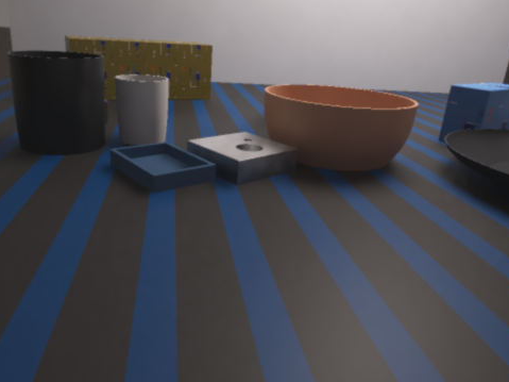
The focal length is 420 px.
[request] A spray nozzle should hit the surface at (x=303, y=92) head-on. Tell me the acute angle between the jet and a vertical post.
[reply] 89 degrees
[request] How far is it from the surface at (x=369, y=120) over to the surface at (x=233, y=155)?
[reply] 132 mm
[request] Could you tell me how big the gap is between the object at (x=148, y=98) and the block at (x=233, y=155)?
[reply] 70 mm
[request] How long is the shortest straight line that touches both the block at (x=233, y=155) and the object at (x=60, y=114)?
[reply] 98 mm
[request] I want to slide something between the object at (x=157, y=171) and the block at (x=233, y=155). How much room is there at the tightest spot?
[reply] 6 mm
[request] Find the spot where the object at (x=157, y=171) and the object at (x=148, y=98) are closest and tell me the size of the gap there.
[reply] 42 mm
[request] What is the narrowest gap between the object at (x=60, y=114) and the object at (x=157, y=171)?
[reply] 45 mm
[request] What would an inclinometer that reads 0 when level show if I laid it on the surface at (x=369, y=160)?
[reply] 62 degrees
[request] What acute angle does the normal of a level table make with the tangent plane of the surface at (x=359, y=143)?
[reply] 13 degrees
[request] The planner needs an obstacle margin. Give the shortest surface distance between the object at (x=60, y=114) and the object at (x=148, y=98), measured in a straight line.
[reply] 13 mm
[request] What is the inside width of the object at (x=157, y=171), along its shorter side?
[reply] 53 mm
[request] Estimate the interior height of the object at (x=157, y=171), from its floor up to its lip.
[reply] 11 mm
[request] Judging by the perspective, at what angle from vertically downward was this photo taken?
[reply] 69 degrees
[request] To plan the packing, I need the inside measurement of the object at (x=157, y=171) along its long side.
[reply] 77 mm
